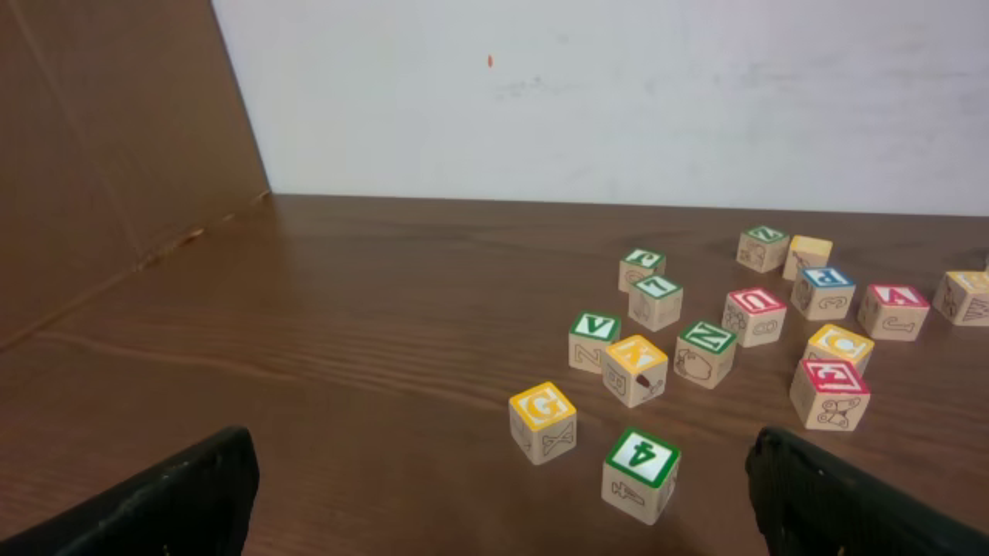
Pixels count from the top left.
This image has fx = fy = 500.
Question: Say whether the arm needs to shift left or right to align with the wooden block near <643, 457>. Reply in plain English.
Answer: The wooden block near <643, 457>? right.

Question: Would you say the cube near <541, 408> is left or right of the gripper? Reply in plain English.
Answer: Right, no doubt.

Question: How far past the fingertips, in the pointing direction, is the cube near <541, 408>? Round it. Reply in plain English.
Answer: The cube near <541, 408>: 16 cm.

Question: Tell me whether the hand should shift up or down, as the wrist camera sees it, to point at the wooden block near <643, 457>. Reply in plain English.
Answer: Shift down.

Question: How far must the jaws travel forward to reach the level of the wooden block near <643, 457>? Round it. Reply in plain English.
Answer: 12 cm forward.

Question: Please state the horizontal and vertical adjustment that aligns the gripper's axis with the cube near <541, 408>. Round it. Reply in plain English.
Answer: Go 3 cm right and 12 cm down.

